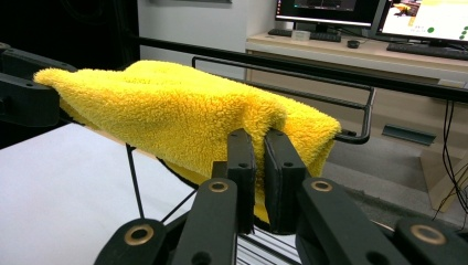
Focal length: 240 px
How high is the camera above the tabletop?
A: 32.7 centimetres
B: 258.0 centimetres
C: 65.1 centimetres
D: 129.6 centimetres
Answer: A: 32.7 centimetres
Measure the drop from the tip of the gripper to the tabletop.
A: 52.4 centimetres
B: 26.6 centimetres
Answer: B: 26.6 centimetres
